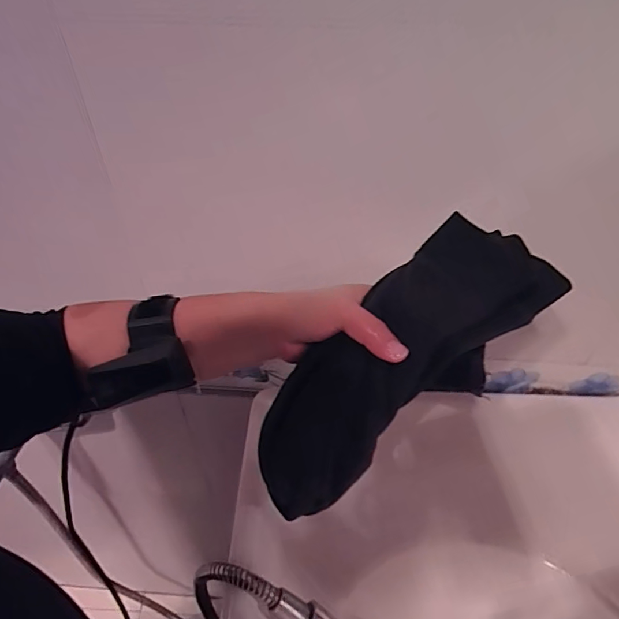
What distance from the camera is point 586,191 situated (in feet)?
1.158

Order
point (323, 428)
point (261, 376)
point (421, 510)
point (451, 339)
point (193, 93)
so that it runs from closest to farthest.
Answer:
point (193, 93) → point (451, 339) → point (323, 428) → point (421, 510) → point (261, 376)

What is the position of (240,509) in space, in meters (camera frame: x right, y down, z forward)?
(-0.063, 0.183, 0.426)

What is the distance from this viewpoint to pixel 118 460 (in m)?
0.760

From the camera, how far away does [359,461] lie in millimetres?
332

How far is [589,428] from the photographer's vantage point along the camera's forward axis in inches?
19.53

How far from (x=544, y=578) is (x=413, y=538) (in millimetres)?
123

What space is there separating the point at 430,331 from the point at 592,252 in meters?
0.190

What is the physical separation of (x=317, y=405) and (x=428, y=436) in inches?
8.75

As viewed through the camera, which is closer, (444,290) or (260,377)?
(444,290)

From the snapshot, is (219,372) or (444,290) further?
(219,372)

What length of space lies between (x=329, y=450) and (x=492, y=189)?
23.2 centimetres

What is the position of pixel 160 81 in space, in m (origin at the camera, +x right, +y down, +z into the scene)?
(-0.084, -0.130, 0.264)

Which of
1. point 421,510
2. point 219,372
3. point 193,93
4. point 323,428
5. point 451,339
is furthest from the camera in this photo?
point 421,510

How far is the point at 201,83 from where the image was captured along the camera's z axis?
0.255 m

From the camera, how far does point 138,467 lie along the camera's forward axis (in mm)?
775

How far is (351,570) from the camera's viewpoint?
0.426m

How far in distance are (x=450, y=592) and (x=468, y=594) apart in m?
0.017

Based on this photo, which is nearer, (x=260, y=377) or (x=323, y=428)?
(x=323, y=428)

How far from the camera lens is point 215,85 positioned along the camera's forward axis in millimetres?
258

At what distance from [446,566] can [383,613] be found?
2.99 inches

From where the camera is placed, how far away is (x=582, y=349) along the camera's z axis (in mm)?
464

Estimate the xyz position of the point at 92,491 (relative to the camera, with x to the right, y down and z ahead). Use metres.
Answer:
(-0.358, 0.299, 0.765)
